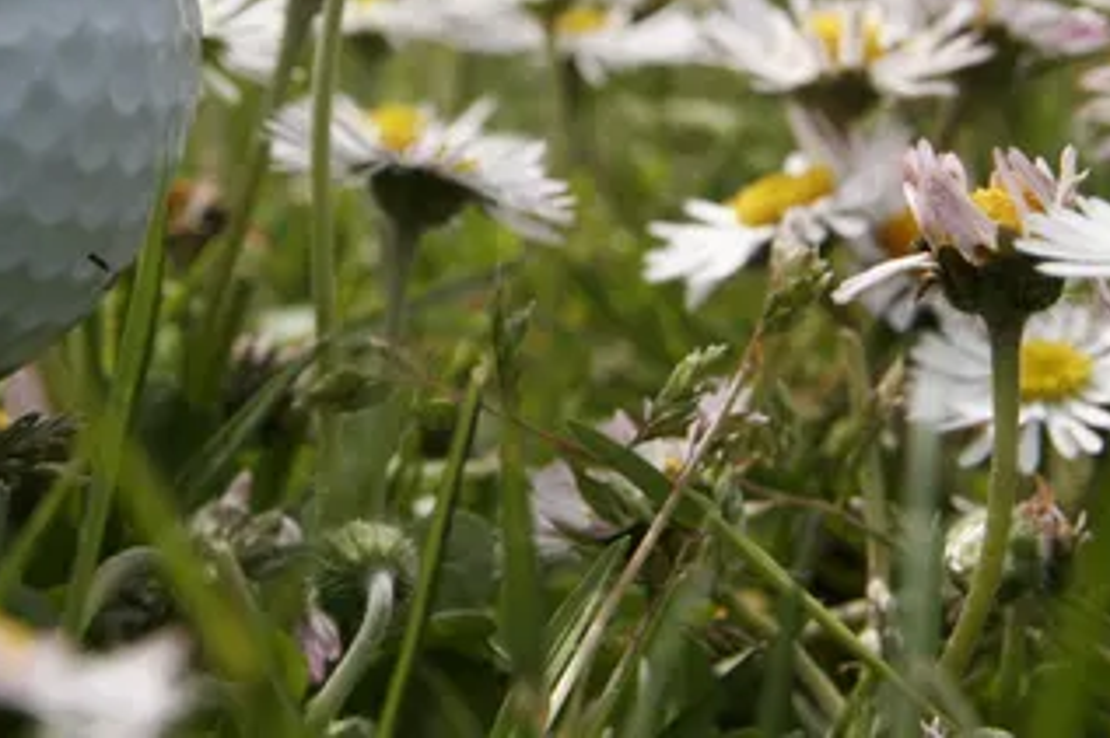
distance camera to the white daisy flower at (432, 162) (centimeters) = 23
the flower stem at (323, 176) observed depth (centimeters) = 23
d(the flower stem at (323, 176), the spot at (926, 36)) (centimeters) = 5
foreground pick, the spot at (926, 36) vs the spot at (57, 89) = spot at (57, 89)
the spot at (1094, 243) distance from lens (centimeters) = 19
